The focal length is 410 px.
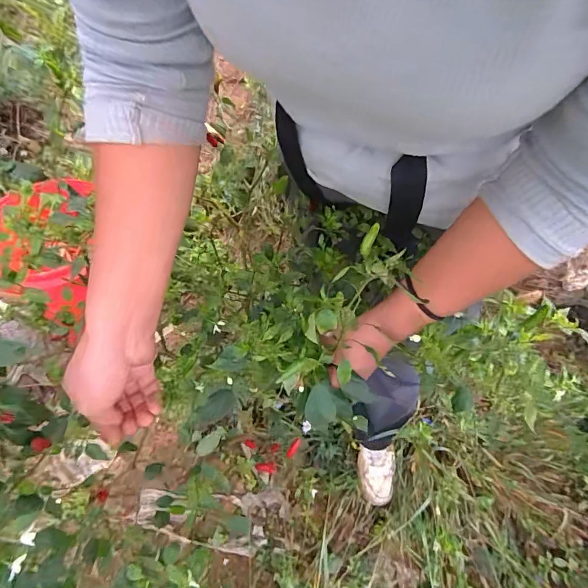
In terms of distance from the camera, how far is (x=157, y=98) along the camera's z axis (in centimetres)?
29.0

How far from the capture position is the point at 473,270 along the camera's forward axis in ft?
1.061

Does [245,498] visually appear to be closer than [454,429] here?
No

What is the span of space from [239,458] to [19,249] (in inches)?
29.33

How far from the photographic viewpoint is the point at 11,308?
1.557 feet

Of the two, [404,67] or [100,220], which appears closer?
[404,67]

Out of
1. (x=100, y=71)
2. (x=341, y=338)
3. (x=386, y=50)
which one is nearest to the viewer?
(x=386, y=50)

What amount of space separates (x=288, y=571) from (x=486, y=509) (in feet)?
1.467

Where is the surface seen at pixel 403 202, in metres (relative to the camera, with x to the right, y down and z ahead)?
(0.101, -0.086, 0.365)

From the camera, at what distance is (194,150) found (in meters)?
0.334

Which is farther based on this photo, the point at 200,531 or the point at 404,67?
the point at 200,531

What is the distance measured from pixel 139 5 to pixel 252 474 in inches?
39.42

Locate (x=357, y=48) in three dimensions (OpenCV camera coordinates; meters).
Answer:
(0.034, -0.130, 0.204)

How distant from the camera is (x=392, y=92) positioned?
22.8cm

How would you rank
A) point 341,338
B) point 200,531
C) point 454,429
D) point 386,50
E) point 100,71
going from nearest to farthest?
point 386,50 → point 100,71 → point 341,338 → point 454,429 → point 200,531

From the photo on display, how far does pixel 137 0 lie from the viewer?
0.810ft

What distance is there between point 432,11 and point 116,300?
0.947ft

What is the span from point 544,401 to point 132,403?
97.0 cm

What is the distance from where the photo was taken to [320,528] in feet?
3.295

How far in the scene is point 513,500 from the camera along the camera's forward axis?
0.968 m

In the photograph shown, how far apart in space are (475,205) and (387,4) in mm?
195

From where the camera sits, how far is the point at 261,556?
3.335ft

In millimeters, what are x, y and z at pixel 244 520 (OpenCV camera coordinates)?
(-113, 530, 1024)
